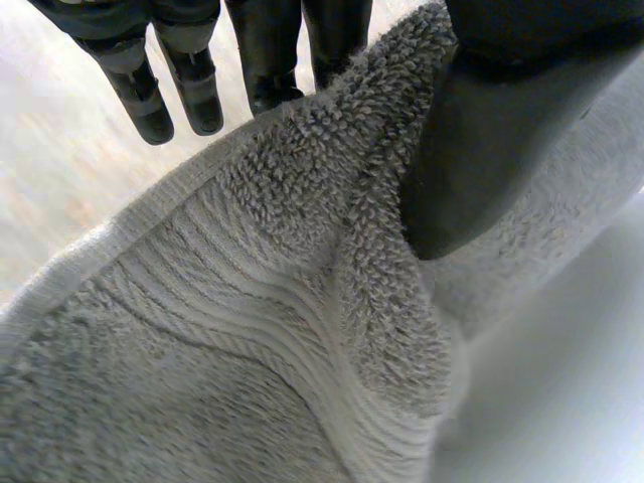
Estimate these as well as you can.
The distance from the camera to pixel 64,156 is 57.9 cm.
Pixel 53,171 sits 57.1 cm from the camera.
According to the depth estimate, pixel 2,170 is 54.9 cm from the camera.
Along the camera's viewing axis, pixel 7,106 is 56.0 cm out.
